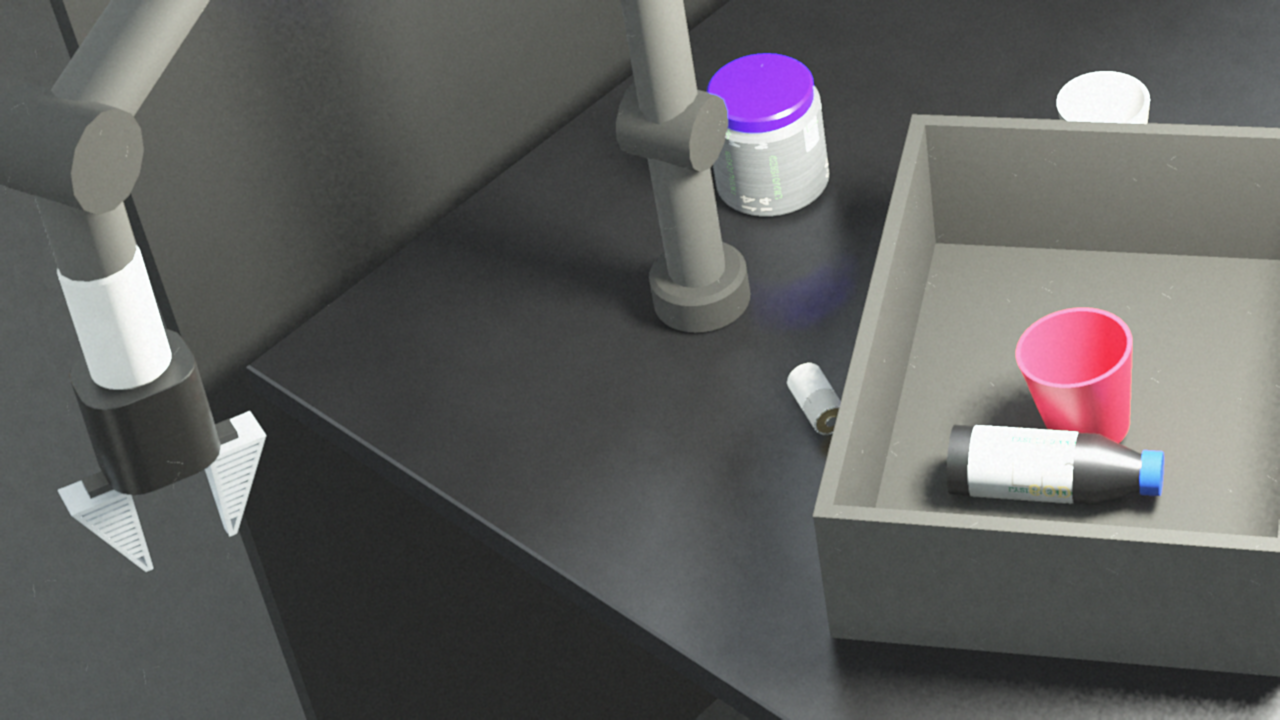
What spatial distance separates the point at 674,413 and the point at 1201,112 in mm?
502

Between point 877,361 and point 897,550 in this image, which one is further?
point 877,361

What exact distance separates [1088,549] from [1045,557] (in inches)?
1.15

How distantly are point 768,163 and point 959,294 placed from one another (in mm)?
180

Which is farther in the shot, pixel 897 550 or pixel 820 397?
pixel 820 397

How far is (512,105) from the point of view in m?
2.337

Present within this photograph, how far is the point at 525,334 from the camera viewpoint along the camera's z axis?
2.115 meters

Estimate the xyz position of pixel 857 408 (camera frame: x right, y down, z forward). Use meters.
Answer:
(0.144, 0.032, 1.845)

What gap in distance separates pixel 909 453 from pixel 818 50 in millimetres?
475

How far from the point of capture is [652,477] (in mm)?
1989

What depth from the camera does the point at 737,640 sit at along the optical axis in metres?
1.869

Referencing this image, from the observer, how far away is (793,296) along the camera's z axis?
2103 millimetres

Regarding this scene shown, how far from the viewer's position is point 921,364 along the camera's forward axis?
2.028 m

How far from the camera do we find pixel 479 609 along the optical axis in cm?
260.6

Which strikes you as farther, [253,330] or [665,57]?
[253,330]

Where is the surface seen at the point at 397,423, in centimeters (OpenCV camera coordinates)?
(-18.0, 4.7, 206.5)

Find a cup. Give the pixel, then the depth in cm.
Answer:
[1079, 371], 195.1 cm

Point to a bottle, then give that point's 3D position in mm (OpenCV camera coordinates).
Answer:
(1047, 466), at (275, 72, 1882)

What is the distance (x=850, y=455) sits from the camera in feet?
6.007
